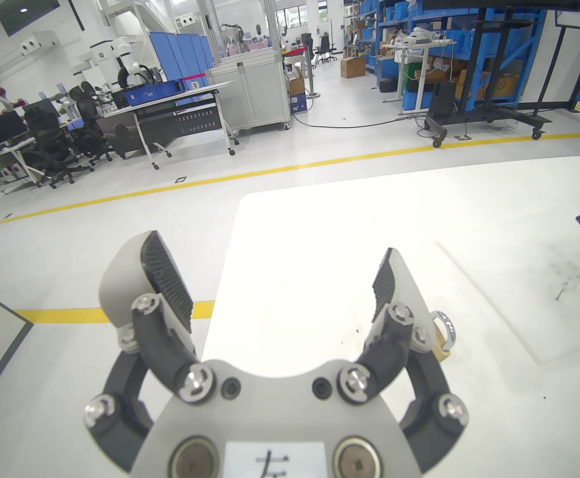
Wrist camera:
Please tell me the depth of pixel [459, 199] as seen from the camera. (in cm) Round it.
approx. 41 cm
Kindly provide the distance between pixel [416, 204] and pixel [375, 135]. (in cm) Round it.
approx. 242 cm
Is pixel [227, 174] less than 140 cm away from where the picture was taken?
no
